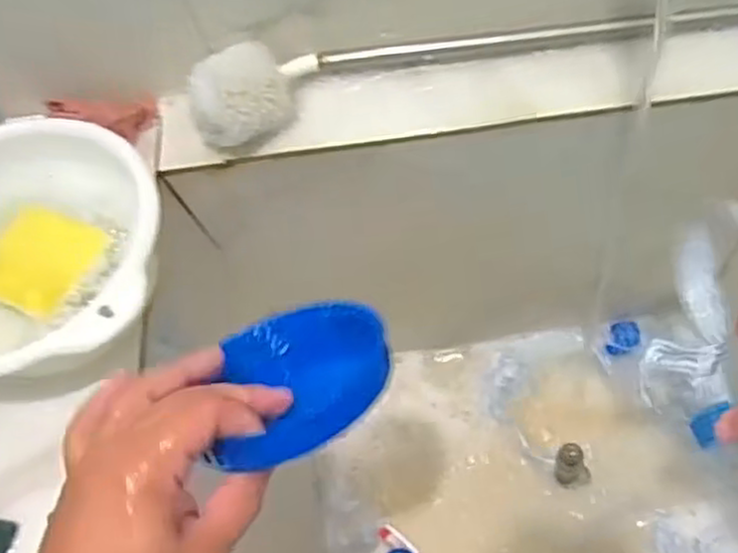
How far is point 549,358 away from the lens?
92.9 centimetres

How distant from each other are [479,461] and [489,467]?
14mm

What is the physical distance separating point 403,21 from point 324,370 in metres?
0.42

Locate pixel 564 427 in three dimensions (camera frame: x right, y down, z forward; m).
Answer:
(0.248, 0.191, 0.890)

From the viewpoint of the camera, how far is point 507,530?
0.84m

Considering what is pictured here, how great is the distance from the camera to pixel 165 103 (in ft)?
2.26

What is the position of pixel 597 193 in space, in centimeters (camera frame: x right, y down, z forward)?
(29.5, -10.7, 91.1)

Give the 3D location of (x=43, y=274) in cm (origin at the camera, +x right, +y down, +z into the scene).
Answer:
(-23.1, 0.0, 55.8)

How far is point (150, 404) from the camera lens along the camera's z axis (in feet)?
1.25

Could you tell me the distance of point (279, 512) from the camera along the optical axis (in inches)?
33.15

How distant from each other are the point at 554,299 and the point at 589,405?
0.513 feet

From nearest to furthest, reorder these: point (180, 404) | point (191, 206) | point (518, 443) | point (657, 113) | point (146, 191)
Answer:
point (180, 404), point (146, 191), point (191, 206), point (657, 113), point (518, 443)

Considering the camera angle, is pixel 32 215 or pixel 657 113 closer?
pixel 32 215

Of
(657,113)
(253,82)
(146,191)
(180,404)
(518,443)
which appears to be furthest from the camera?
(518,443)

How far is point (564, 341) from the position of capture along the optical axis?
3.081 ft

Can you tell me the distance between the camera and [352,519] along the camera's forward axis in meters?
0.87

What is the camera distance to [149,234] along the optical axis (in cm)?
51.9

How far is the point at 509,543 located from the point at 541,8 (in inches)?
23.13

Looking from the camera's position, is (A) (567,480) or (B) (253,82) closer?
(B) (253,82)

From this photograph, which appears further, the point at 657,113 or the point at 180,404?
the point at 657,113

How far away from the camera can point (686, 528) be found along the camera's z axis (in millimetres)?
795

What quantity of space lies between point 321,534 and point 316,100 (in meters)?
0.50

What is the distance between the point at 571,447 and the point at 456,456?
0.527 feet
